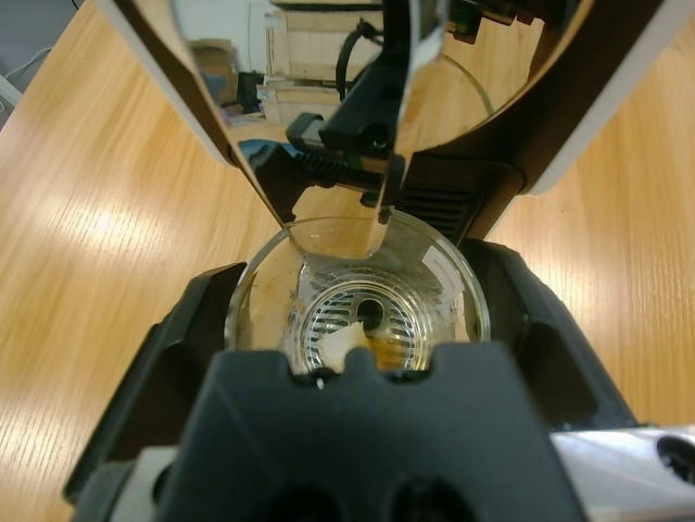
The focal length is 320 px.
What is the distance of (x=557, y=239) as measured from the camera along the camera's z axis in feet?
0.674

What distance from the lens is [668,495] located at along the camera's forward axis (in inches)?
1.63

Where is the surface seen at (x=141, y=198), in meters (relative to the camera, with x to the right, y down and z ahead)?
(-0.162, -0.063, 0.244)

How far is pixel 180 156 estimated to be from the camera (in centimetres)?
25.3

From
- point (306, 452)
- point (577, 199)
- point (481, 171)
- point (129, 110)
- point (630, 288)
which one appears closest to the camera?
point (306, 452)

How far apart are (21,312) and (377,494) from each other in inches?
11.94

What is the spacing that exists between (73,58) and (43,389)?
312mm

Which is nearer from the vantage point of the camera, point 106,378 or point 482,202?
point 482,202

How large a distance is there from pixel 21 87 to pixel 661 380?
230.0cm

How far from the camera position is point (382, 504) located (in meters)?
0.039

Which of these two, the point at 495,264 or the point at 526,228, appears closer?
the point at 495,264

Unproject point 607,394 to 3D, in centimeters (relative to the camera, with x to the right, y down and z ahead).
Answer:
(5.0, 2.2, 6.4)

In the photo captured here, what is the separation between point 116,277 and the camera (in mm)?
226

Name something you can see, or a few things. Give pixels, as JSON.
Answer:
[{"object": "clear glass", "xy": [358, 291]}, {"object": "round metal drip grate", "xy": [356, 319]}]

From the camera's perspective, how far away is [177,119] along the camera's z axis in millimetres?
265

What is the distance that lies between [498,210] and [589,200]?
15.8 cm

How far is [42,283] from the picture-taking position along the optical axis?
23.0cm

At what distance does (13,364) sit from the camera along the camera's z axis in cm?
21.2
